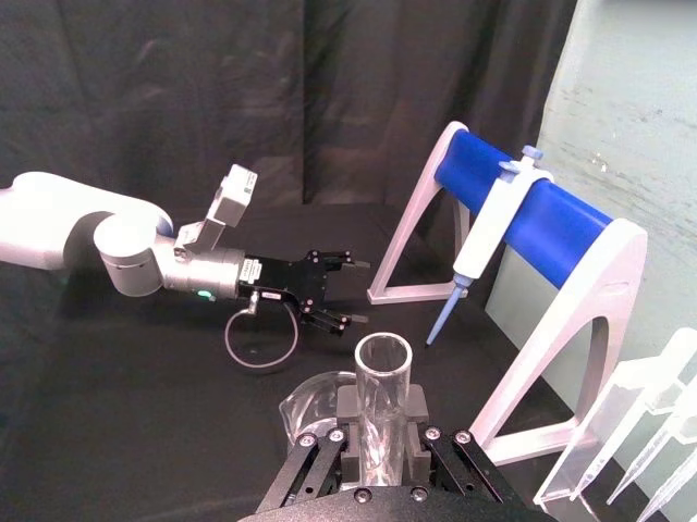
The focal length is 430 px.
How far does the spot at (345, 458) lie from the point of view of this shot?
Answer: It's about 5.1 inches away.
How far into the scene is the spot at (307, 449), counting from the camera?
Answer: 5.1 inches, roughly.
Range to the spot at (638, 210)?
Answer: Approximately 27.9 inches.
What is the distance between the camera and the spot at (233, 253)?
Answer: The spot at (233, 253) sits about 18.8 inches away.
